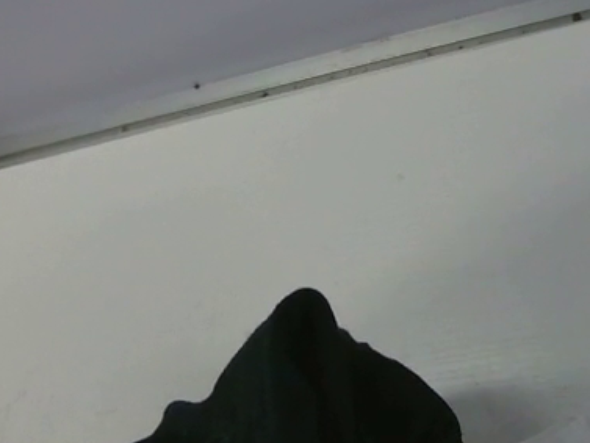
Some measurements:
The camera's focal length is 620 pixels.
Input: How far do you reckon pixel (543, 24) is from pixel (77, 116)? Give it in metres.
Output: 0.356 m
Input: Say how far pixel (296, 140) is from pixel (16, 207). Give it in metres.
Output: 0.245 m
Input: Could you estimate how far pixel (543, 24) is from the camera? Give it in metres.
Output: 0.355 m
